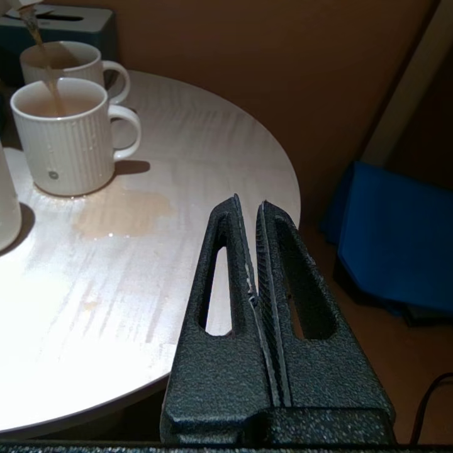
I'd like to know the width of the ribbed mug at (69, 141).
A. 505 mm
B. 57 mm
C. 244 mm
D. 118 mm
D. 118 mm
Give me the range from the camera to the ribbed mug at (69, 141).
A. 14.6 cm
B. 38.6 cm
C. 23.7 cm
B. 38.6 cm
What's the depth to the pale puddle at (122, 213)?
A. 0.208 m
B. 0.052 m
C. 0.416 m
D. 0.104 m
C. 0.416 m
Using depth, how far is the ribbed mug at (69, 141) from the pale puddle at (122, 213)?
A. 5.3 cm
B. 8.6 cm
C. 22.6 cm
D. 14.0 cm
B. 8.6 cm
